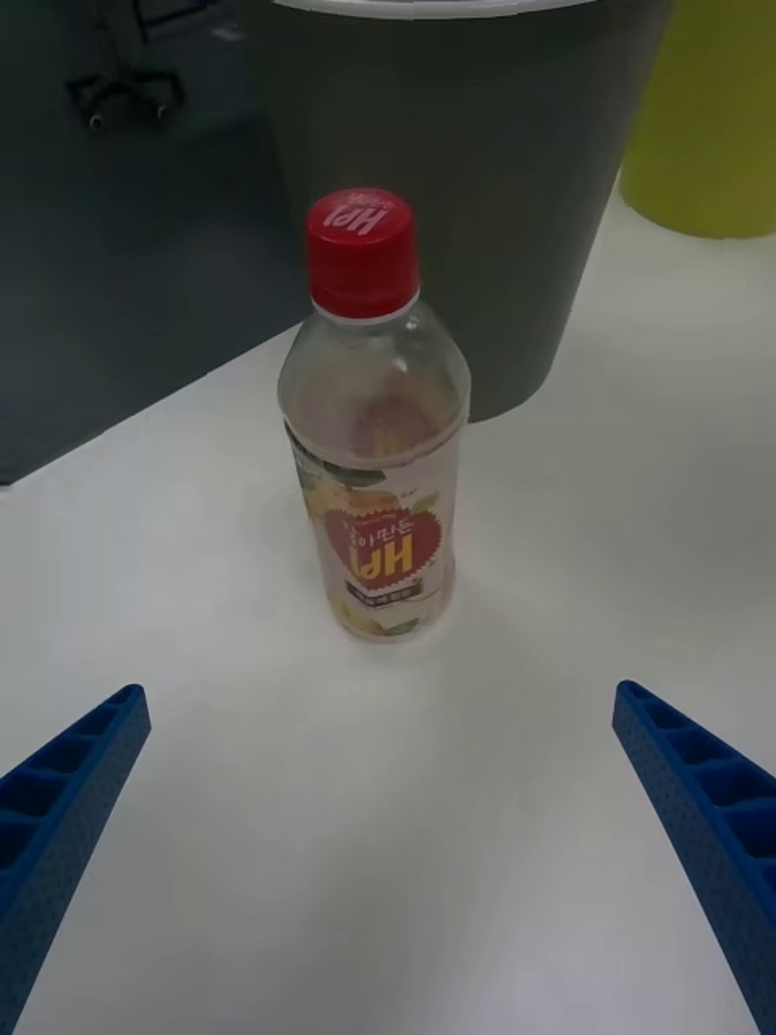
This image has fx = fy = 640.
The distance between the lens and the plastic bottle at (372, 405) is 7.7 in.
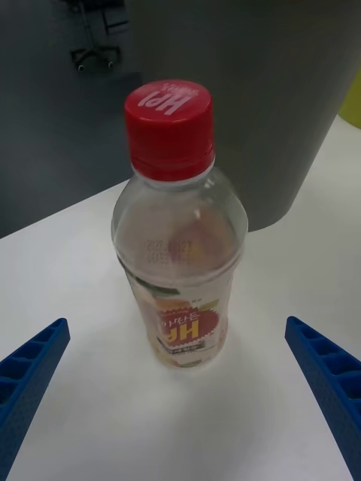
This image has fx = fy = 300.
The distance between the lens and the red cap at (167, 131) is 3.6 in.
